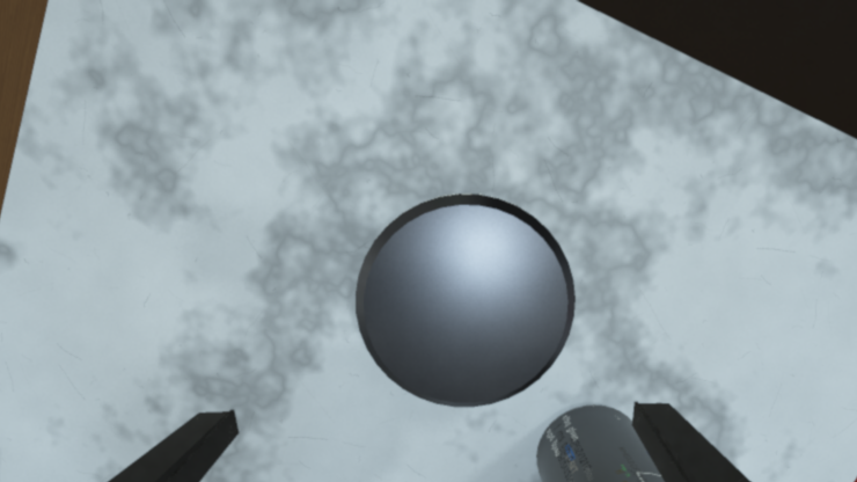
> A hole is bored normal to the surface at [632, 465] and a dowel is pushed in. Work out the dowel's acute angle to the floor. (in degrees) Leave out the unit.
0
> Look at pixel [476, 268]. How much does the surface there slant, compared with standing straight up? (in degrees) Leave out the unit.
90
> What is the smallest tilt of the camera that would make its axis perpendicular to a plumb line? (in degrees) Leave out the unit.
83
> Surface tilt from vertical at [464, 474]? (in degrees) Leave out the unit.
90
